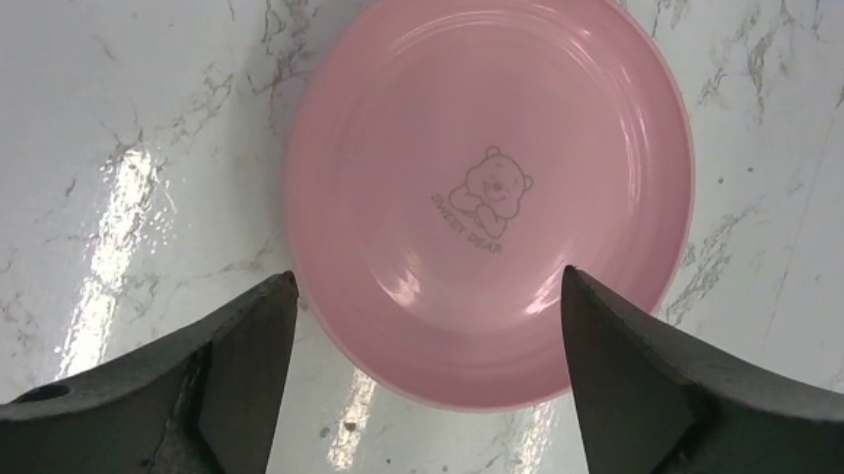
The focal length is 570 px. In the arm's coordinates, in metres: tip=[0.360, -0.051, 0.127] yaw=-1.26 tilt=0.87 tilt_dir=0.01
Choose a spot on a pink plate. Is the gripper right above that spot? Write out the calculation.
Pink plate: at (490, 175)
Where the gripper would land: (346, 243)
Error right in the image ≈ 0.070 m
Error up in the image ≈ 0.030 m
Image right, in the arm's axes = (cos(yaw), sin(yaw)) = (cos(-1.26), sin(-1.26)) = (0.306, -0.952)
Image up, in the arm's axes = (-sin(yaw), cos(yaw)) = (0.952, 0.306)
Move = error right · image right + error up · image up = 0.070 · (0.306, -0.952) + 0.030 · (0.952, 0.306) = (0.050, -0.057) m
New position = tip + move = (0.360, -0.051) + (0.050, -0.057) = (0.410, -0.108) m
Distance to move = √(0.050² + (-0.057)²) = 0.076 m
Lined up (within 0.02 m)? 0.076 ≥ 0.02, so no
